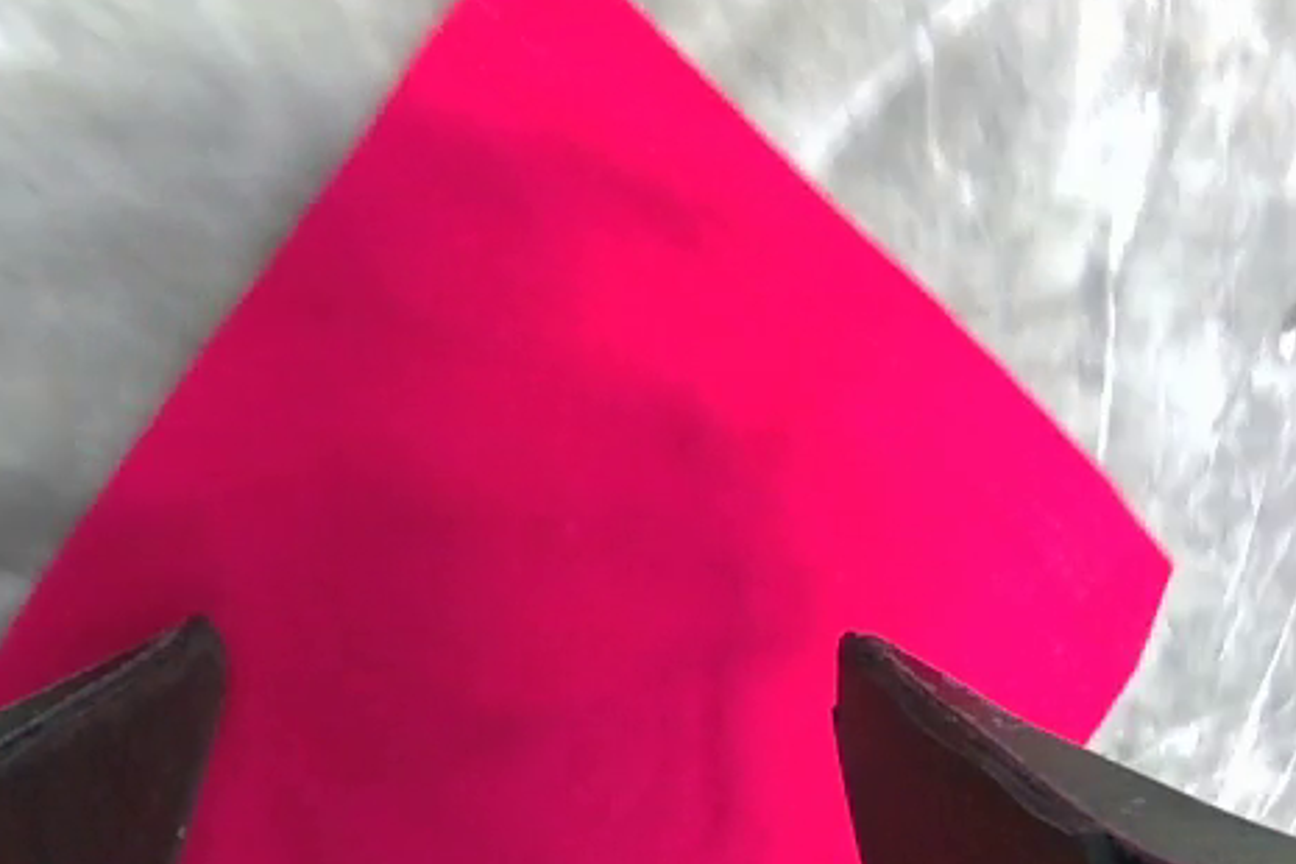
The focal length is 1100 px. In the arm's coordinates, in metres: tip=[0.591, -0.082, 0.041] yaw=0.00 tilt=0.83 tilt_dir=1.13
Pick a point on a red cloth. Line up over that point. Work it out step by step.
Red cloth: pixel (530, 489)
Spot straight below the gripper: (466, 617)
Gap right in the image ~ 0.010 m
Gap up in the image ~ 0.020 m
Image right, in the arm's axes = (cos(yaw), sin(yaw)) = (cos(0.00), sin(0.00)) = (1.000, 0.000)
Image up, in the arm's axes = (-sin(yaw), cos(yaw)) = (0.000, 1.000)
Move = gap right * image right + gap up * image up = 0.010 * (1.000, 0.000) + 0.020 * (0.000, 1.000) = (0.010, 0.020) m
Target = tip + move = (0.591, -0.082) + (0.010, 0.020) = (0.601, -0.062) m
Length of the move = sqrt(0.010**2 + 0.020**2) = 0.022 m
Lined up before the move (within 0.02 m)? 0.022 >= 0.02, so no
